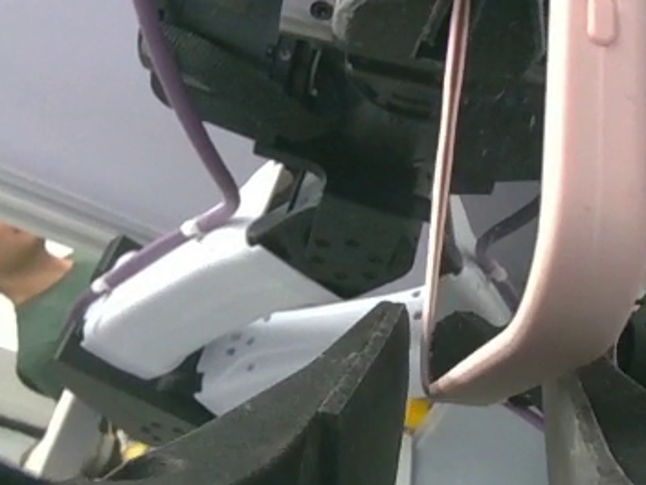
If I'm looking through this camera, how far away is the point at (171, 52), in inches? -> Approximately 11.4in
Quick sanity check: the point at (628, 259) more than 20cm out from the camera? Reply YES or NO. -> NO
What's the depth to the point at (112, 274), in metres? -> Approximately 0.491m
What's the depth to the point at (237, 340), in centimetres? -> Approximately 49.5cm
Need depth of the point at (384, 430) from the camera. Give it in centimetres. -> Approximately 11.9cm
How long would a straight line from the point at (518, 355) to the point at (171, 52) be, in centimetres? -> Approximately 22.1cm
